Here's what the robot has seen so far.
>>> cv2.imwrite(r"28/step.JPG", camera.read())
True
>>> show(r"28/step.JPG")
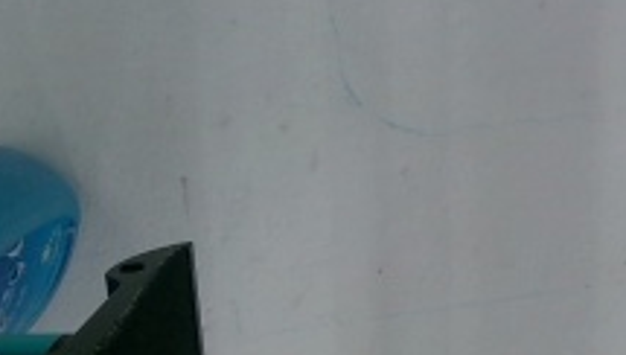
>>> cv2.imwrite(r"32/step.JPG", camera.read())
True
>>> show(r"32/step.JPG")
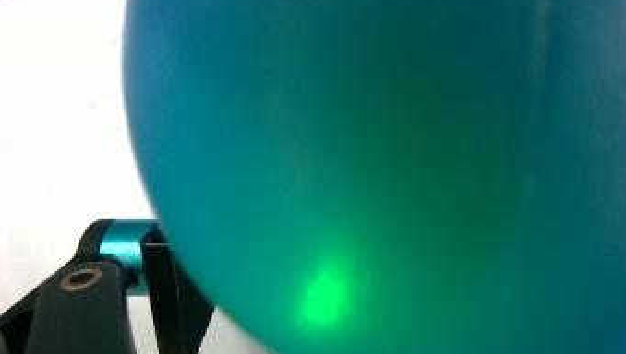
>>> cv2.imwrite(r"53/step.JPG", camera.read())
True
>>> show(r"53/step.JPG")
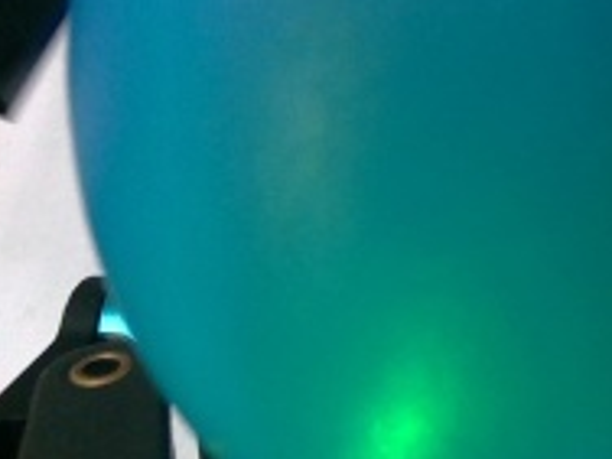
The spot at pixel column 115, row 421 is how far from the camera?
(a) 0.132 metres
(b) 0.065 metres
b
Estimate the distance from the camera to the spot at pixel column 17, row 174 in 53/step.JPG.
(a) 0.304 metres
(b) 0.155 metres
a
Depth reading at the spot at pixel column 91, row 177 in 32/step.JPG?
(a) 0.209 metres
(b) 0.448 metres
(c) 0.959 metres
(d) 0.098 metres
a
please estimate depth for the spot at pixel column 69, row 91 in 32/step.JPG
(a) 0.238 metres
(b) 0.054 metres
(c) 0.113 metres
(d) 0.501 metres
a
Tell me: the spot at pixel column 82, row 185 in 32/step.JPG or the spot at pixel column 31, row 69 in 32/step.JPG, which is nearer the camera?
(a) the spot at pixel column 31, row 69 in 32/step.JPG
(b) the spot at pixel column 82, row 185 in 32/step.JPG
b
